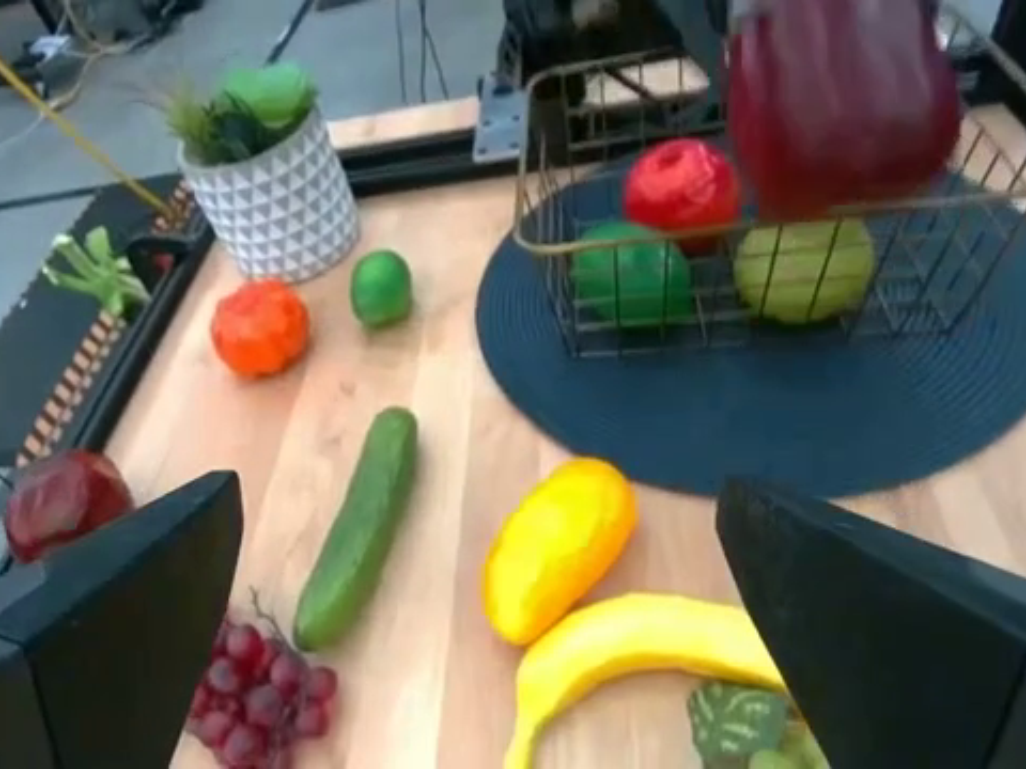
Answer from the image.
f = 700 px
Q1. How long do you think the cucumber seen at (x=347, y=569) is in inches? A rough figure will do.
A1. 6 in

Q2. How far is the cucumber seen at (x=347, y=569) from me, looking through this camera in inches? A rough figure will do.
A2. 15 in

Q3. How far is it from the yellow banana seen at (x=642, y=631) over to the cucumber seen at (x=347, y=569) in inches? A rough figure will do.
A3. 6 in

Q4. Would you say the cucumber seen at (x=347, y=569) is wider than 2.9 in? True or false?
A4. False

